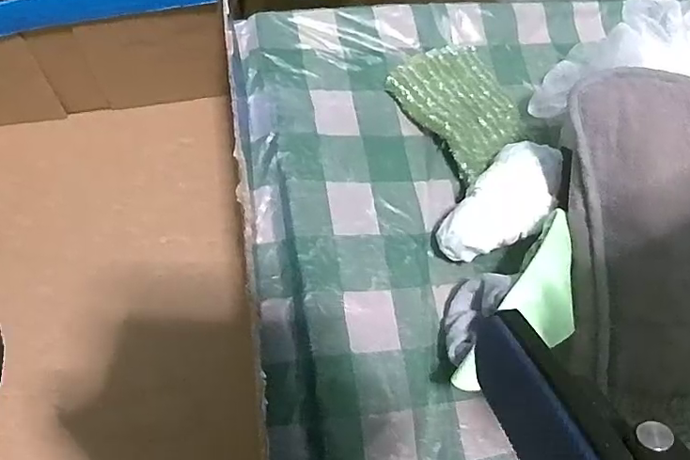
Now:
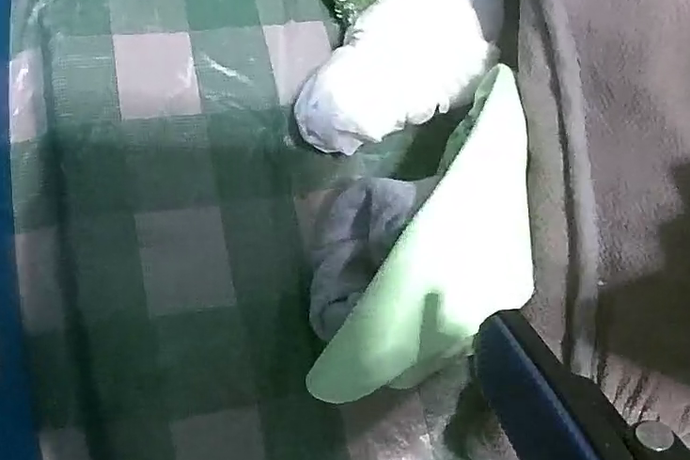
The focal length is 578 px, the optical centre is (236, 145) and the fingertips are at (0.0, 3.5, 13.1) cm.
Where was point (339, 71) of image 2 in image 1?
[465, 212]
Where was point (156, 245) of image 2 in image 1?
[354, 312]
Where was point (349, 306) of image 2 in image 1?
[469, 346]
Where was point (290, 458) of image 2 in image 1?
[429, 444]
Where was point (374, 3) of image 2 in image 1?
[484, 170]
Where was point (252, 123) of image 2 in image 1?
[409, 242]
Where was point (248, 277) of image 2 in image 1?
[407, 332]
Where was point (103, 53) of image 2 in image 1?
[321, 192]
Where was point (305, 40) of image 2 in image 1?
[440, 192]
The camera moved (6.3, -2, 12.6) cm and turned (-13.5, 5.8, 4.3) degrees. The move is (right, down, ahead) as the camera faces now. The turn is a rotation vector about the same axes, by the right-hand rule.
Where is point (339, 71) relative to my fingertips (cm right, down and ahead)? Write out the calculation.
Match in image 1: (465, 212)
Lens distortion: too large to triangulate
Depth by eye ≈ 18.4 cm
Right of the camera = (x - centre x) × depth / focal length = (339 - 236) × 18.4 / 578 = 3.3 cm
Down from the camera = (y - centre y) × depth / focal length = (71 - 145) × 18.4 / 578 = -2.4 cm
Offset = (right, down, depth) - fingertips = (3.3, -2.4, 18.4) - (0.0, 3.5, 13.1) = (3.3, -5.9, 5.3) cm
Between the fingers? no
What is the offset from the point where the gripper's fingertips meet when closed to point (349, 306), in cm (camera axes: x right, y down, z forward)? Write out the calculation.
Match in image 1: (469, 346)
Lens distortion: too large to triangulate
Depth by eye ≈ 16.5 cm
Right of the camera ≈ 3.4 cm
Down from the camera ≈ 4.8 cm
Offset = (right, down, depth) - fingertips = (3.4, 4.8, 16.5) - (0.0, 3.5, 13.1) = (3.4, 1.3, 3.4) cm
Between the fingers? no
